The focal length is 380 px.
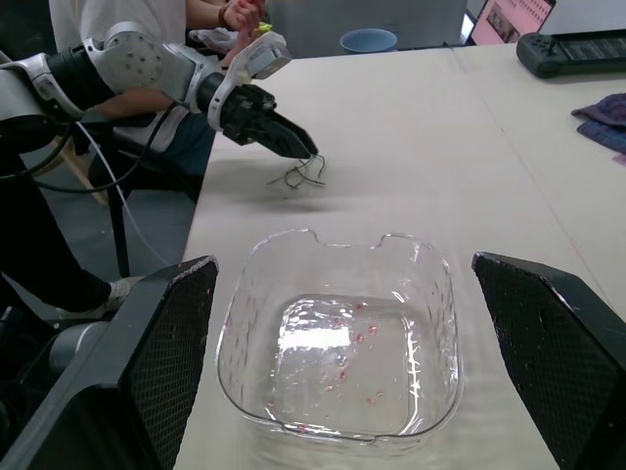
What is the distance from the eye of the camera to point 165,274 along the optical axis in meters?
0.077

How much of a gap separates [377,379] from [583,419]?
9.67 inches

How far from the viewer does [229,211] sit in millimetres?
442

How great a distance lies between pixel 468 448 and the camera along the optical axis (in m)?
0.256

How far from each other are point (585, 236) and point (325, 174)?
11.05 inches

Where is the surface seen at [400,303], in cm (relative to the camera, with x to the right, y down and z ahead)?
(7.6, 5.8, 33.5)

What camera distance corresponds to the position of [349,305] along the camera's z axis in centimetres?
34.1

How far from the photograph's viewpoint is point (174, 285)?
73mm

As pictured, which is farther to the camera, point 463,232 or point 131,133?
point 131,133

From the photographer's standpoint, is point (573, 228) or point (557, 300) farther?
point (573, 228)

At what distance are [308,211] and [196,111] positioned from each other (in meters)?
0.172

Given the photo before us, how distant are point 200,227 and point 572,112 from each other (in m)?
0.507

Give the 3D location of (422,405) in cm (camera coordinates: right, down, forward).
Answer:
(7.9, 12.3, 27.7)

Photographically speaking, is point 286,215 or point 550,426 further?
point 286,215

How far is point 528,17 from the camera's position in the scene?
0.853 m

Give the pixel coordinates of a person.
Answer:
[210,15]

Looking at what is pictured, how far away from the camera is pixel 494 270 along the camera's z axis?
9.2 cm

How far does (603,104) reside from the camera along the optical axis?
49.0 cm
